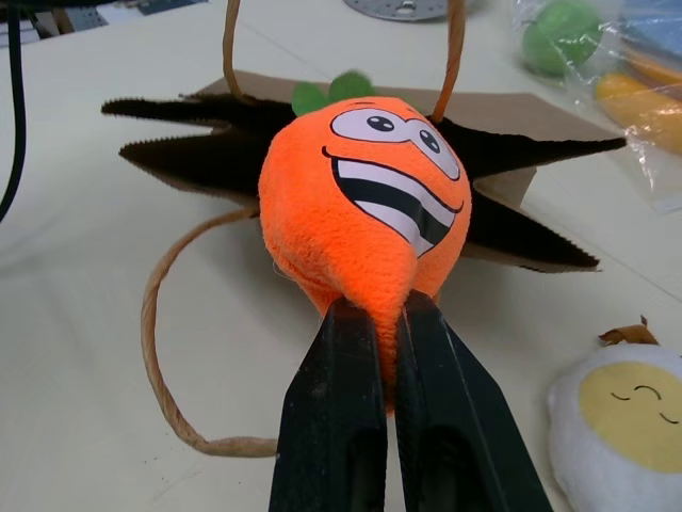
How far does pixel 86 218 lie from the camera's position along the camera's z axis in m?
0.292

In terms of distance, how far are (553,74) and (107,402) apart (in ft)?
1.571

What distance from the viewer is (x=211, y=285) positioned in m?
0.257

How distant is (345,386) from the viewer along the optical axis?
6.4cm

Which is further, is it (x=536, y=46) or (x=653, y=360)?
(x=536, y=46)

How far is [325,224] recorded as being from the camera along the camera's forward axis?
95mm

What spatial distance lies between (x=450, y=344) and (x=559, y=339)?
0.671 ft

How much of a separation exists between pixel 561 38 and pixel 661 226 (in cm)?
21.2

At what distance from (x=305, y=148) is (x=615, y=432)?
0.171 metres

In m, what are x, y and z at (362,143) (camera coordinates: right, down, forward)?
(0.007, -0.029, 0.109)

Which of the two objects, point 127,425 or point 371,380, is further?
point 127,425

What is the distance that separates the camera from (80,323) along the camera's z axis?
24.4 cm

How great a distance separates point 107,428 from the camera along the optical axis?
209mm

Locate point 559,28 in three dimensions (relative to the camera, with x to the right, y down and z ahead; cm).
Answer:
(21.8, -22.1, 40.4)

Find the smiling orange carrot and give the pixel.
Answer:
(363, 208)

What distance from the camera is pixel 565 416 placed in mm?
184

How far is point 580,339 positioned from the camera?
0.241 metres

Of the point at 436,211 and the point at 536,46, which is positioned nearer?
the point at 436,211
